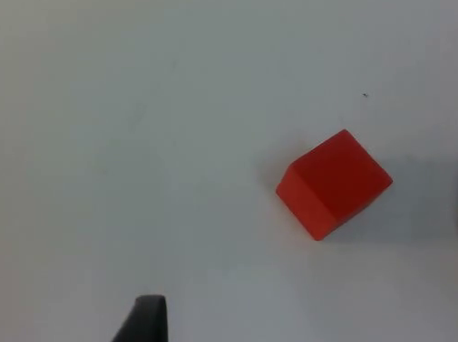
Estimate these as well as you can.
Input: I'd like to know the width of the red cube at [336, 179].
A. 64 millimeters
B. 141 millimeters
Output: A
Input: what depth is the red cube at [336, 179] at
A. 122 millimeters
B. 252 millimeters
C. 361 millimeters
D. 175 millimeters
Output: C
